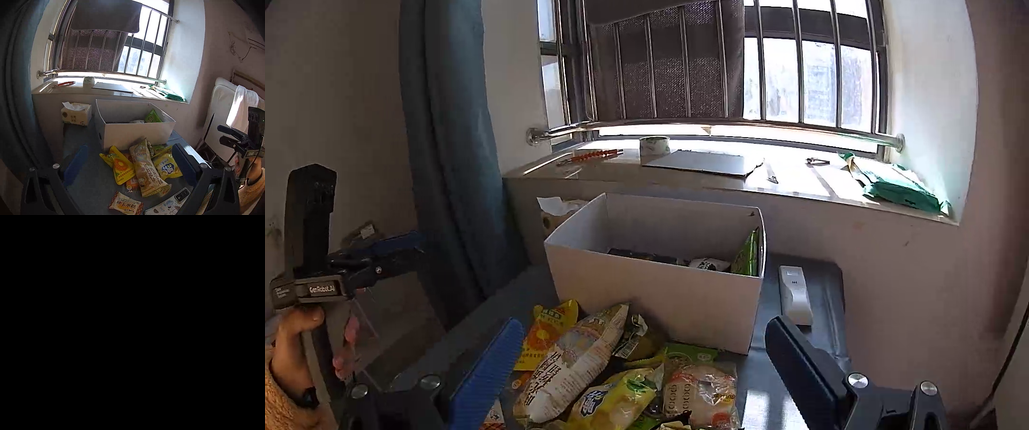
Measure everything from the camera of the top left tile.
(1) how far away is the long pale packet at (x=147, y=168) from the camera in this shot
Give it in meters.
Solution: approx. 0.239 m
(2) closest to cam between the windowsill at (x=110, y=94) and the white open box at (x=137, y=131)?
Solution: the white open box
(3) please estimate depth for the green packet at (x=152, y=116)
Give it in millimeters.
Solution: approx. 515 mm
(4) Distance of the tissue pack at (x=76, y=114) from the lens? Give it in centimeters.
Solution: approx. 40.1 cm
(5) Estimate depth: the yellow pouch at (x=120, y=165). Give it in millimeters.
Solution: approx. 262 mm
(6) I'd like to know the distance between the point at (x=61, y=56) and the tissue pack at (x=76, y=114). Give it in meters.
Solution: approx. 0.715 m
